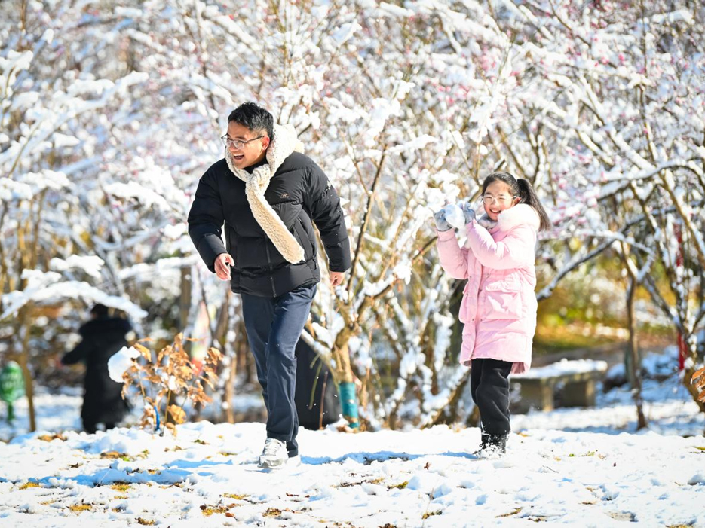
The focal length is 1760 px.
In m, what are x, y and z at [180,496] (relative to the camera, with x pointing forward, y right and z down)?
(7.08, -0.69, 0.94)

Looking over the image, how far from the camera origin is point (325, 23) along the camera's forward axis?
13.2 meters

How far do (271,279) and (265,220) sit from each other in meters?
0.38

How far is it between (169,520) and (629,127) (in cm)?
873

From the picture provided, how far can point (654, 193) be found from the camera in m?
16.1

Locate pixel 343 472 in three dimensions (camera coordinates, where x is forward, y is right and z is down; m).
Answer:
(7.79, -0.04, 0.92)

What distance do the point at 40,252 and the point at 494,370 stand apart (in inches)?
825

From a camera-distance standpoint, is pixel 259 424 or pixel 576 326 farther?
pixel 576 326

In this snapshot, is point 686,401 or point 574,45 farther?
point 686,401

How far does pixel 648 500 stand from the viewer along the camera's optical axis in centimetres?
648

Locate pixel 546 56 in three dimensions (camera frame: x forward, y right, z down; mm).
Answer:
(12300, 1353, -1453)

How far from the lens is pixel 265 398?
27.6ft

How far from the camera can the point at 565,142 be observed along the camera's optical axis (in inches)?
633

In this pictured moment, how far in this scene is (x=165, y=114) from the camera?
1769cm

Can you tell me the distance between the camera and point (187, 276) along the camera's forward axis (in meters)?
18.1

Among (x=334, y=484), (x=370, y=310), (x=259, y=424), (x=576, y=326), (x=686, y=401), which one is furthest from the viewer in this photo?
(x=576, y=326)

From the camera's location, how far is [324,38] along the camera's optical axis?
13.3 metres

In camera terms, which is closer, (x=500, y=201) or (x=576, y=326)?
(x=500, y=201)

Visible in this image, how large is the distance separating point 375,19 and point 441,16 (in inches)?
84.9

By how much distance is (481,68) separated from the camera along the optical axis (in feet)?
45.3

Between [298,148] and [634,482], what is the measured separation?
237cm

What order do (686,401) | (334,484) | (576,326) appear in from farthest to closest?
1. (576,326)
2. (686,401)
3. (334,484)

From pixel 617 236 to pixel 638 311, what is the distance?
2713cm
